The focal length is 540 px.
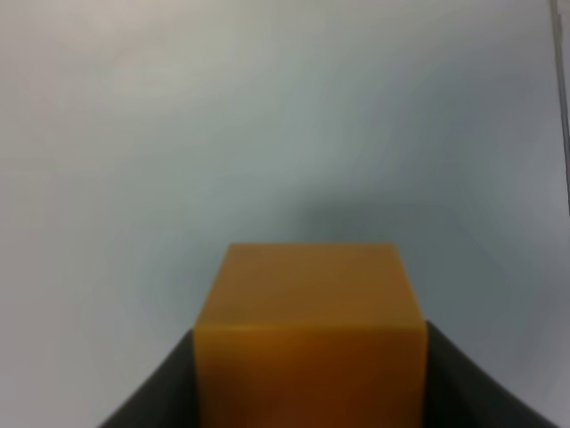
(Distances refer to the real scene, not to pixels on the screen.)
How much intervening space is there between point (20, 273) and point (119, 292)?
0.03 metres

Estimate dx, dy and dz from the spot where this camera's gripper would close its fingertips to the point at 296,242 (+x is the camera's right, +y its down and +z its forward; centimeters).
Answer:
(0.1, -2.0, 6.9)

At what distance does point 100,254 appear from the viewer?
0.19 m

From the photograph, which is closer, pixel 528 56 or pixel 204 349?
pixel 204 349

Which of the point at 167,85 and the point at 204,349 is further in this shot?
the point at 167,85

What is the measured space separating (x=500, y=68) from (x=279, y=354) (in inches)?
4.93

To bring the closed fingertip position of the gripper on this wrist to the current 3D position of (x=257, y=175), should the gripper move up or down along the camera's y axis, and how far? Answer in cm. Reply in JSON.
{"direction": "up", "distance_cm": 4.3}

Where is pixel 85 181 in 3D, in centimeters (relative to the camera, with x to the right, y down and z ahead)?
(-6.6, -1.1, 18.0)

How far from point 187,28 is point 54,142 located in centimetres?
5.6

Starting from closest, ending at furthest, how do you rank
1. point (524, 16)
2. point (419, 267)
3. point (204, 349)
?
point (204, 349) → point (524, 16) → point (419, 267)

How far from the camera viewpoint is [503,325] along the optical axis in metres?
0.20

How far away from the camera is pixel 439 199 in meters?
0.19

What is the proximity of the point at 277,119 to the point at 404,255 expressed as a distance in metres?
0.07

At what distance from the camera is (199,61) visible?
17.1cm

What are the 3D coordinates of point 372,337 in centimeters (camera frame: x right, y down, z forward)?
(1.6, 2.2, 10.0)

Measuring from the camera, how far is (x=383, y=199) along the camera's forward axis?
7.31 inches

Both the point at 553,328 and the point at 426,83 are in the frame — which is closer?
the point at 426,83

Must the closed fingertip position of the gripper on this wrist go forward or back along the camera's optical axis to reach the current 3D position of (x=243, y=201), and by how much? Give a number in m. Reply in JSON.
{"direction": "forward", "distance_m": 0.064}

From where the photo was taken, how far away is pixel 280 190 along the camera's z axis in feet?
0.60

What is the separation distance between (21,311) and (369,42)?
0.15m

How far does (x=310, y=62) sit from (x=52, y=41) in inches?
3.12

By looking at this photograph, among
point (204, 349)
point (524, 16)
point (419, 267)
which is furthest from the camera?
point (419, 267)

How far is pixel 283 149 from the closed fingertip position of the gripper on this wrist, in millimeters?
78

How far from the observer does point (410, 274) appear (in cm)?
19.5

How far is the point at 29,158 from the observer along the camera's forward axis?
177mm

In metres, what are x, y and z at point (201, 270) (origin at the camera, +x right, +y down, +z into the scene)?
(-0.030, 0.020, 0.190)

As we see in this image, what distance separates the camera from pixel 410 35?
0.560 ft
